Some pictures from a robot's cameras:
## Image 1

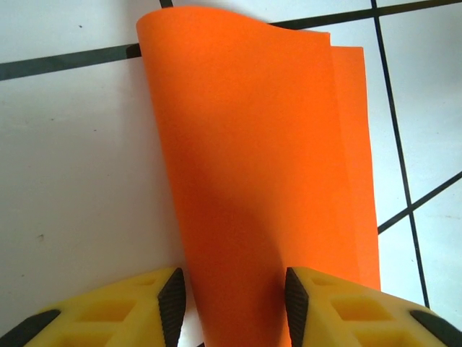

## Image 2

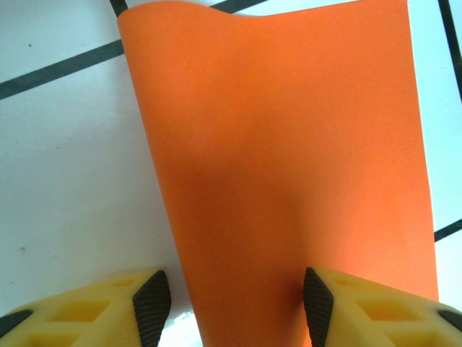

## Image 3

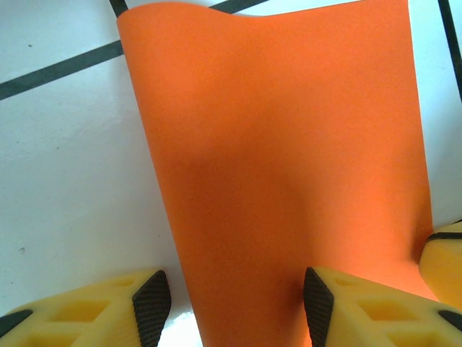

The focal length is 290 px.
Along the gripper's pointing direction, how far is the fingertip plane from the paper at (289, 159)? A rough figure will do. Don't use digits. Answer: Sixteen millimetres
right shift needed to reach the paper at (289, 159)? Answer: Yes
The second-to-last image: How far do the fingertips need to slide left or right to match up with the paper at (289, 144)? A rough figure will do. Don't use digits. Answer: Seventeen millimetres right
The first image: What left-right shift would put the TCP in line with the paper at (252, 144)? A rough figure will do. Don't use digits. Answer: Six millimetres right
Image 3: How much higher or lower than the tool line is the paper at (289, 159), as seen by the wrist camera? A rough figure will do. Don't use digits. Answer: Thirty-six millimetres up
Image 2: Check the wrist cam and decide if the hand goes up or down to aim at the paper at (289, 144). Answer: Up
